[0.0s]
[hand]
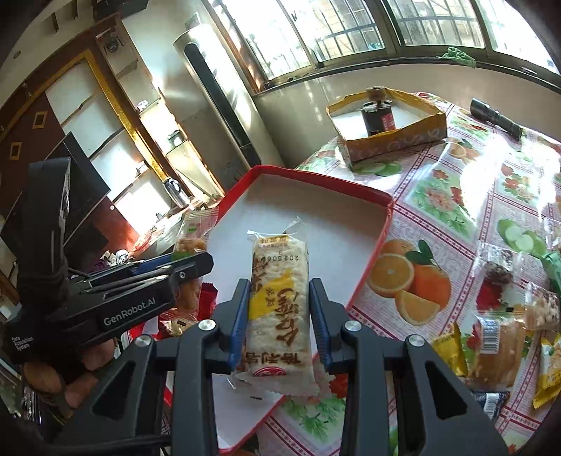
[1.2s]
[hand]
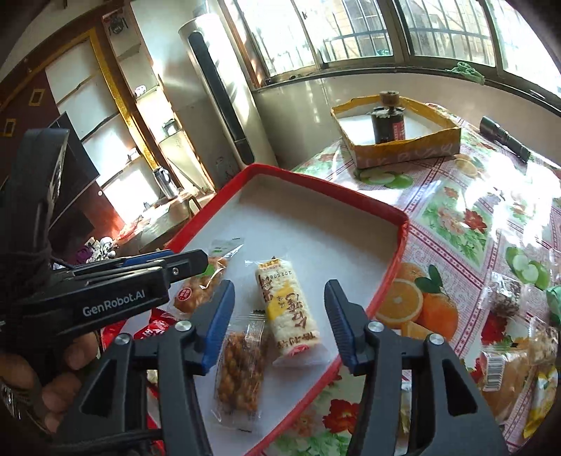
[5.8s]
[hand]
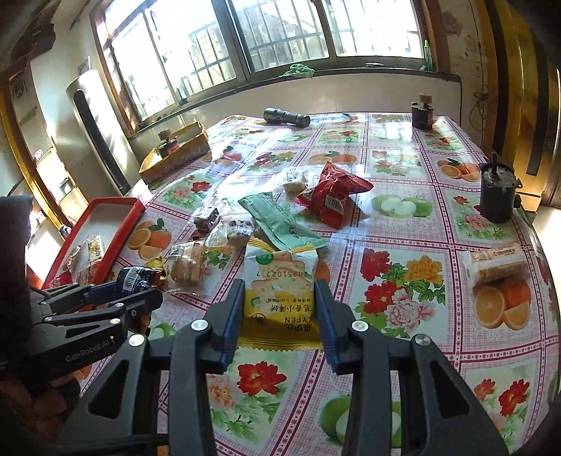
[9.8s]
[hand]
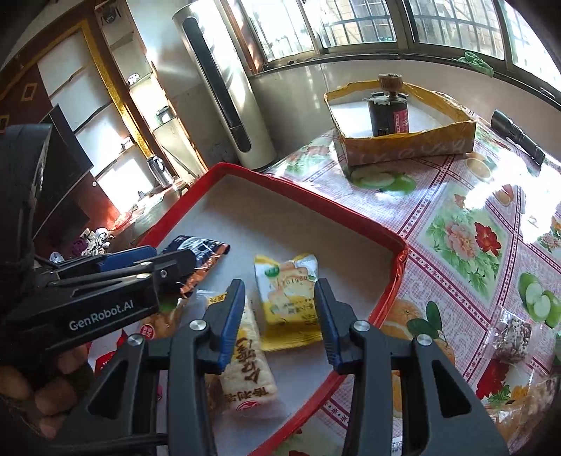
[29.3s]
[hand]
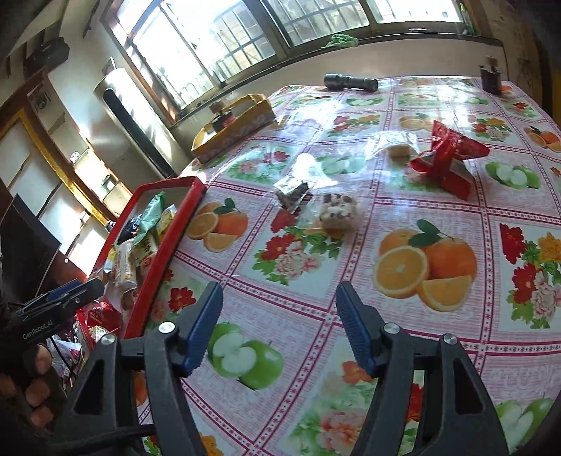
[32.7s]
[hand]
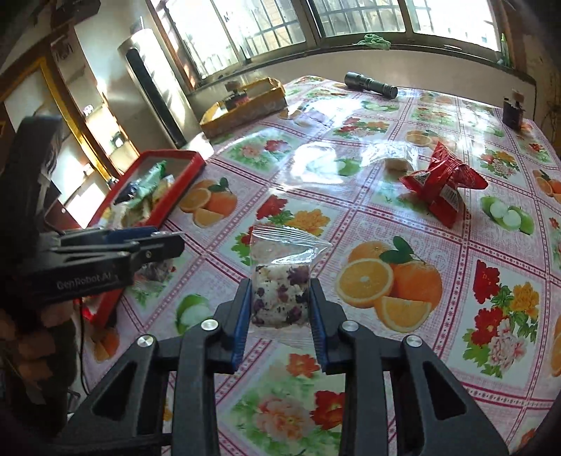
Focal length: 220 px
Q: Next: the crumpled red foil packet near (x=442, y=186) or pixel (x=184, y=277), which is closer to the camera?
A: The crumpled red foil packet near (x=442, y=186)
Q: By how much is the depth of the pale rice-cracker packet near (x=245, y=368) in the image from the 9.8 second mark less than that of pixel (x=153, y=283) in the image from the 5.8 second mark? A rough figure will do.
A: 52 mm
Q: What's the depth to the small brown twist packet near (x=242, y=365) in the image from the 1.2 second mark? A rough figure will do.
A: 137 mm
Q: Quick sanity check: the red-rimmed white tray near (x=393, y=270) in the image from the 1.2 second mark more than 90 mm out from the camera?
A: Yes
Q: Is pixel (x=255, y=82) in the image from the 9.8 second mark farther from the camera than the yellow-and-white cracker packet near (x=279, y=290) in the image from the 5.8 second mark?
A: Yes
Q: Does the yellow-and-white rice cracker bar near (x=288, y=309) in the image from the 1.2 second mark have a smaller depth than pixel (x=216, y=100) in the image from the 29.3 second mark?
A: Yes
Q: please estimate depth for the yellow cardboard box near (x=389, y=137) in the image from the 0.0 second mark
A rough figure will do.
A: 259 mm
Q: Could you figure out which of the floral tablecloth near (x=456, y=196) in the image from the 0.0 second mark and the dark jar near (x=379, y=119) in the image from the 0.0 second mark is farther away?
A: The dark jar
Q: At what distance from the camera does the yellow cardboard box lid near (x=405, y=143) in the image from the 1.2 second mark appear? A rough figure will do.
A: 230 mm
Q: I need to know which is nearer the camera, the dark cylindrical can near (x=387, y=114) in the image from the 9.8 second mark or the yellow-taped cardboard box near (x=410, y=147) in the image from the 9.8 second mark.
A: The yellow-taped cardboard box
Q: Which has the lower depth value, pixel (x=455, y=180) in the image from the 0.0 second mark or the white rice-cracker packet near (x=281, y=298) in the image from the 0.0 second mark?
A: The white rice-cracker packet near (x=281, y=298) in the image from the 0.0 second mark
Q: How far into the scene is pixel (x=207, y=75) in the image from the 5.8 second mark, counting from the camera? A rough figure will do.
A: 1342 mm
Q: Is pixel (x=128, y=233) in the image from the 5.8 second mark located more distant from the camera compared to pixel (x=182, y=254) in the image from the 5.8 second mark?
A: Yes
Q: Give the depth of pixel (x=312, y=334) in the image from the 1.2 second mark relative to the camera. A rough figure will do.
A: 139 mm
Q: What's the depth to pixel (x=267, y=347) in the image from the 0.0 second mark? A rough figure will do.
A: 90 mm
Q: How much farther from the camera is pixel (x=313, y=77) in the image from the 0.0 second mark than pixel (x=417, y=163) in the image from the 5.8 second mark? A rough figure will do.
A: 936 mm
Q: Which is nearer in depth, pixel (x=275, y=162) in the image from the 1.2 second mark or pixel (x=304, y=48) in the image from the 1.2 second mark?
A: Pixel (x=304, y=48) in the image from the 1.2 second mark
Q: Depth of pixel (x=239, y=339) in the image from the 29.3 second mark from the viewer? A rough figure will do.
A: 170 mm
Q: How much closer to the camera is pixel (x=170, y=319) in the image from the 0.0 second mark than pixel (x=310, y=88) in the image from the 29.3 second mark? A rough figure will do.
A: 334 mm
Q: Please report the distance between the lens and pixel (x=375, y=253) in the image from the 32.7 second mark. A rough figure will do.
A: 173 mm
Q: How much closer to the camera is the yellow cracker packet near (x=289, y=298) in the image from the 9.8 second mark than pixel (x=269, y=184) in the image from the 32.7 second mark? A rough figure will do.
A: 153 mm
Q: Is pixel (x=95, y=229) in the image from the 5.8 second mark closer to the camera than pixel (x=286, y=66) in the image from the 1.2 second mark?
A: Yes
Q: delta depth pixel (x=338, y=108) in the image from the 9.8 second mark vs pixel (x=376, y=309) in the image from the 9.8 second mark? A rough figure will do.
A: 263 mm
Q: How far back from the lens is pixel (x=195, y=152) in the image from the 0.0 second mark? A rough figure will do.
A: 1771 mm
